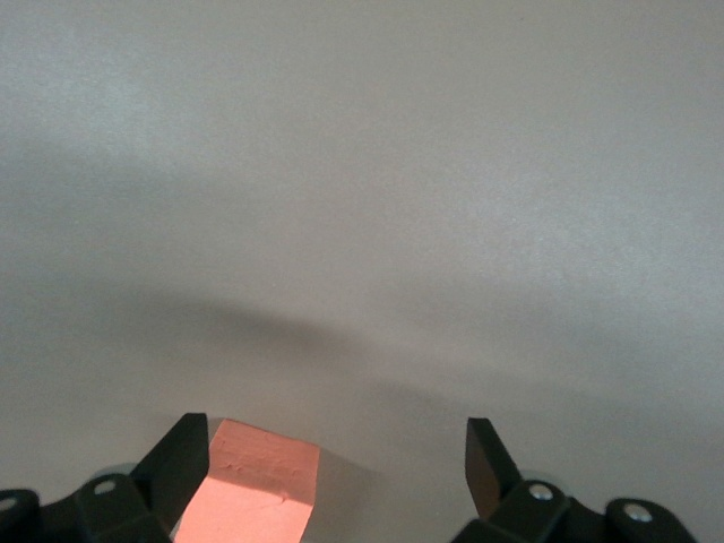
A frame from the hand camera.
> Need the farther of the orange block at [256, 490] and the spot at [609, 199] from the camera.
The spot at [609, 199].
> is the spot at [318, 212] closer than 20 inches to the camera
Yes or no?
Yes.
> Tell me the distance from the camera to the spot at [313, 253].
10 inches.
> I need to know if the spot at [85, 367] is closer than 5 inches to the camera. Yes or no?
No.
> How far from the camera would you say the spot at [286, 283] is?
10 inches.
